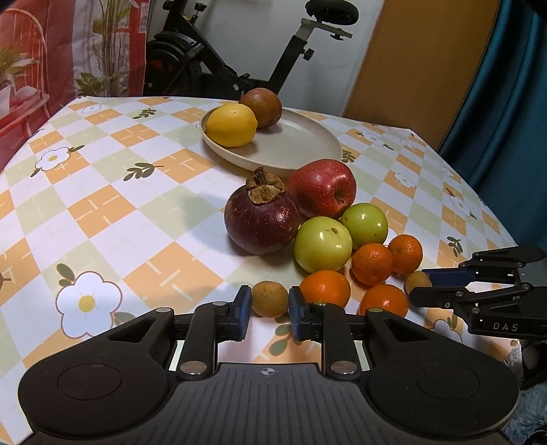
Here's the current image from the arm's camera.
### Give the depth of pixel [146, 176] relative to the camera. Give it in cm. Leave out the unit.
24.6

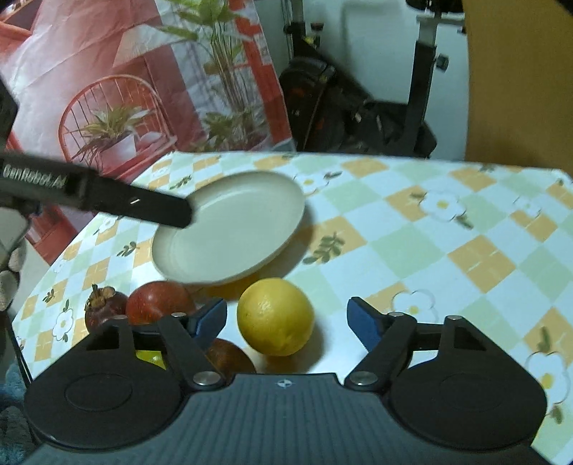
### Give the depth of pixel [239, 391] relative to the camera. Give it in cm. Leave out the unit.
5.2

